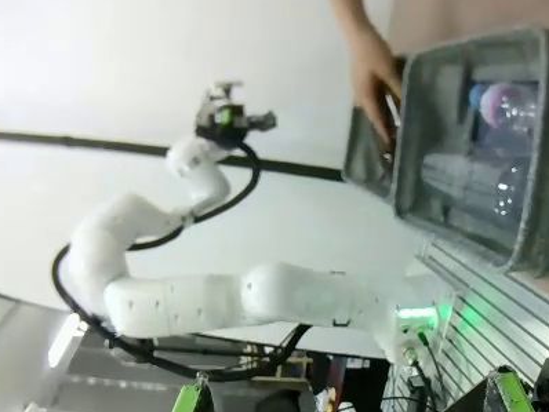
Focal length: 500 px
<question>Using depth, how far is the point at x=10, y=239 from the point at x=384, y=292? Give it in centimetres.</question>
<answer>130.0</answer>
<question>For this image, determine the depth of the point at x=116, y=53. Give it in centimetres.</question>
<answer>131.7</answer>
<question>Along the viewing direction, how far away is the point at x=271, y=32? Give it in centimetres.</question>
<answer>133.1</answer>
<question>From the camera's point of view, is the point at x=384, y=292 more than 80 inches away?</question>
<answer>nope</answer>
